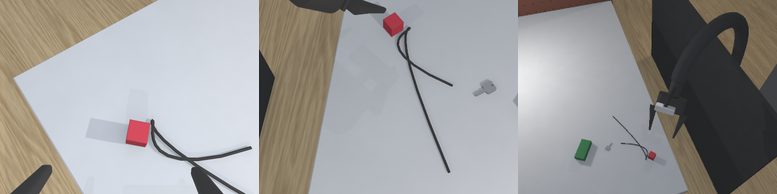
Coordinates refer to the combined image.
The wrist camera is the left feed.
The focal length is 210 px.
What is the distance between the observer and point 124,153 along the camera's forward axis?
27.8 centimetres

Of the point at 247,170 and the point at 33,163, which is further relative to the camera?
the point at 33,163

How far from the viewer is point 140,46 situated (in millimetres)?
343

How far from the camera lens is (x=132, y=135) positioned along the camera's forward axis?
0.26 metres

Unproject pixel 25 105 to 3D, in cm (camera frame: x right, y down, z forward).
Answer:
(-49.1, 4.0, 100.8)

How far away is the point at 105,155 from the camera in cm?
27.6

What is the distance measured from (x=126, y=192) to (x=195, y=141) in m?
0.11

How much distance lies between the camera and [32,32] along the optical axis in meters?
1.17

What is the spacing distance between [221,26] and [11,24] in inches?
46.70

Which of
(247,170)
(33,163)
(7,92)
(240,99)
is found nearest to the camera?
(247,170)

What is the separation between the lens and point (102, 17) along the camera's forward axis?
122.9 cm

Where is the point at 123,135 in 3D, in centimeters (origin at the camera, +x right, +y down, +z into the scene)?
(-0.8, 5.2, 28.7)

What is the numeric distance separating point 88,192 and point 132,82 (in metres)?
0.16

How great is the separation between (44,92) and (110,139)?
0.12 meters

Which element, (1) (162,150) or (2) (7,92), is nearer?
(1) (162,150)

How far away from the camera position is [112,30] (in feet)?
1.16

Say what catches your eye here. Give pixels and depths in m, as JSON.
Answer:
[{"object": "cube", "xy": [137, 133], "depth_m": 0.262}]

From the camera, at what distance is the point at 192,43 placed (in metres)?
0.35
